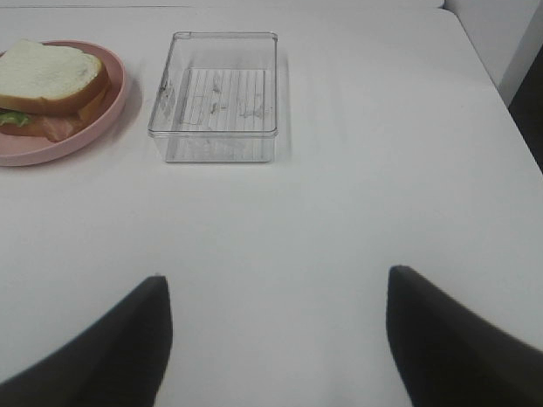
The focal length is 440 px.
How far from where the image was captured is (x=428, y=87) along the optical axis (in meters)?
0.537

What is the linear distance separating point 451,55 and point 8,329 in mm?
582

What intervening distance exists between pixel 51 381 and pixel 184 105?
1.583 feet

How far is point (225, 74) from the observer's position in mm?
564

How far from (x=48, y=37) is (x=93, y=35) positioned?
0.064m

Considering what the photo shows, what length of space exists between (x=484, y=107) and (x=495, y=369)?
0.510 m

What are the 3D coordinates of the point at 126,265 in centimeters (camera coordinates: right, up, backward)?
(-12.9, -5.5, -39.1)

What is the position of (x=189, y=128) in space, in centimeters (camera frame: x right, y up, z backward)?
(-9.5, 8.6, -50.1)

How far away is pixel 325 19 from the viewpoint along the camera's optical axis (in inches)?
25.14

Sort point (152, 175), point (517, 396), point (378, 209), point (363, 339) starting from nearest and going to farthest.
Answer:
point (517, 396) < point (363, 339) < point (378, 209) < point (152, 175)

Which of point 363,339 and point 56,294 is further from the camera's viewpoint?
point 56,294

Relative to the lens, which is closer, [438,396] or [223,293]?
[438,396]

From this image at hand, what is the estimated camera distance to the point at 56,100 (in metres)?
0.455

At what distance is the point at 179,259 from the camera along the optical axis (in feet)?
1.291

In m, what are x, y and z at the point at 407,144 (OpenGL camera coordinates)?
(0.149, 0.065, -0.478)

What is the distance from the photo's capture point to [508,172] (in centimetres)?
45.1

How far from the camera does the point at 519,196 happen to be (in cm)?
43.1

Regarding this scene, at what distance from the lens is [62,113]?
0.466 m

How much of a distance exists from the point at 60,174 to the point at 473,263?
412mm

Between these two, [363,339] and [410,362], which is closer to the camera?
[410,362]

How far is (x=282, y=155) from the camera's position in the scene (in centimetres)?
47.2

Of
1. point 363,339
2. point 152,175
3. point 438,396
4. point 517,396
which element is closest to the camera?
point 517,396

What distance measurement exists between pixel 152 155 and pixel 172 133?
0.056 meters
